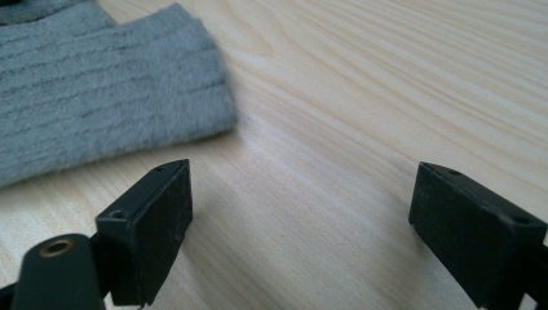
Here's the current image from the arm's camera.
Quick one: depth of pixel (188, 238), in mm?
about 99 millimeters
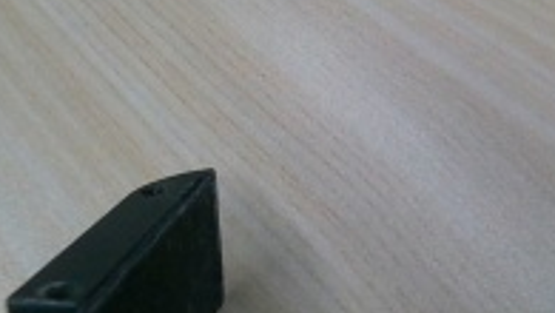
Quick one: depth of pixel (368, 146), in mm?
about 115 millimeters
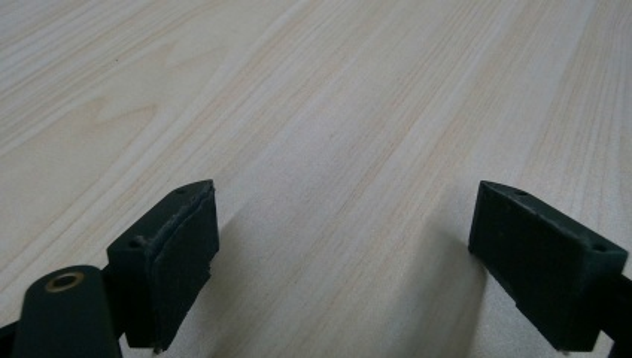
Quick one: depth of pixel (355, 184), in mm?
about 115 millimeters
